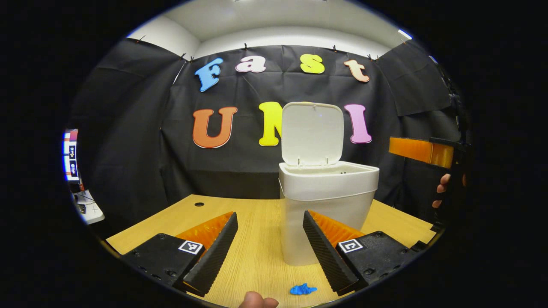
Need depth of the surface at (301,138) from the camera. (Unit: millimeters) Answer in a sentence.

The camera sees the surface at (301,138) at a depth of 362 mm.

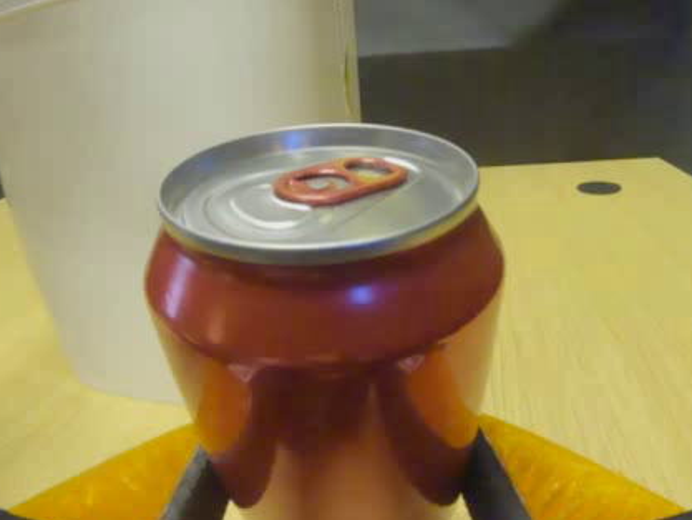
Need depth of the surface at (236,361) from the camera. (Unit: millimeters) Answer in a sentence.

The camera sees the surface at (236,361) at a depth of 76 mm.

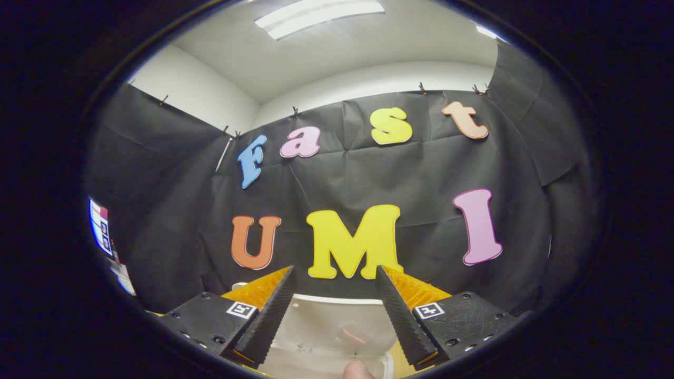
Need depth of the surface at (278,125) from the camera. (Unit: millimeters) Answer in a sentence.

The camera sees the surface at (278,125) at a depth of 958 mm.

